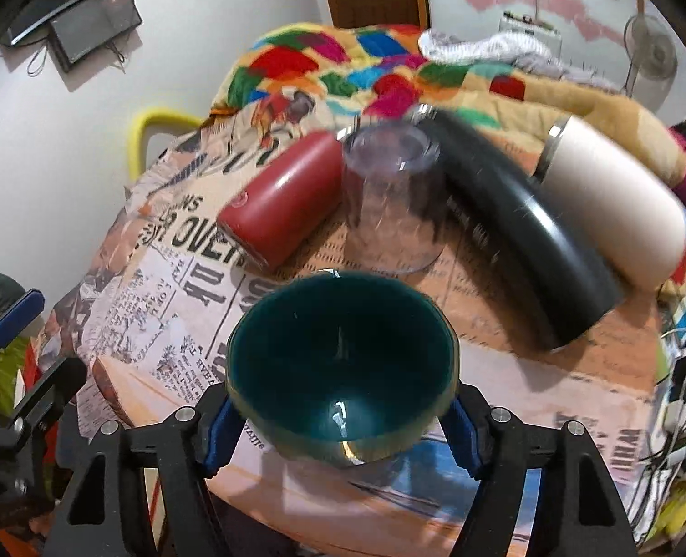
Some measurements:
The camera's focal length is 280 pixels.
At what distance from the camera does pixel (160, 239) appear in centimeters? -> 27.3 cm
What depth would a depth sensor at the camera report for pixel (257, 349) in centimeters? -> 9.6 cm
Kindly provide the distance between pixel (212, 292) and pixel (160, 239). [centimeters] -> 13.0 cm
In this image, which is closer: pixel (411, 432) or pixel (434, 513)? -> pixel (411, 432)
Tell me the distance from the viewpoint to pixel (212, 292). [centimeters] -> 21.6 cm
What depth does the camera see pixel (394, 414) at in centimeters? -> 10.9 cm
